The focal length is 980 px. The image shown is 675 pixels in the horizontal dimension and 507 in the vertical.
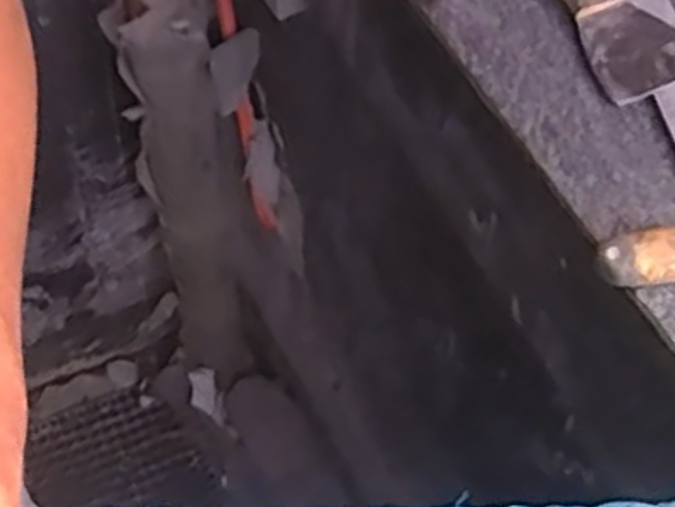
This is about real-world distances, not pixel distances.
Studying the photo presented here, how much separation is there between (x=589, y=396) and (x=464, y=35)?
263 mm

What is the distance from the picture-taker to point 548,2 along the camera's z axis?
72.6 centimetres

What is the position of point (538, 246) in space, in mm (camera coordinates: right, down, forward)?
(130, -5, 661)

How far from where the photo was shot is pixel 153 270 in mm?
1620

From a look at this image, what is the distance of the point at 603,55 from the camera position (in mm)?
686

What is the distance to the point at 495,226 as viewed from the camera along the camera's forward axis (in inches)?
28.11

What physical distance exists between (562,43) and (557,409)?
295mm

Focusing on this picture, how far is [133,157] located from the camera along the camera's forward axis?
1.35m

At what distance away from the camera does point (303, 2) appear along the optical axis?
979 millimetres

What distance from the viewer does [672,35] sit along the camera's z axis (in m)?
0.69

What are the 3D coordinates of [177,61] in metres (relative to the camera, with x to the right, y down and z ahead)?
(-0.193, -0.232, 1.164)

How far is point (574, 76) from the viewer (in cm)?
68.1

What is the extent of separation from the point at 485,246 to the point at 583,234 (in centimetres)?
14.7

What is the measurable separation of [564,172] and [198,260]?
3.561ft

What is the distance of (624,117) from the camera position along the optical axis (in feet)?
2.16

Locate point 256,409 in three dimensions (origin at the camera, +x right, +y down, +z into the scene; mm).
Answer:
(-149, 284, 1776)

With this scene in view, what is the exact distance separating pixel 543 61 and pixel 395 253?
17.45 inches

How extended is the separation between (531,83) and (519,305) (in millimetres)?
157
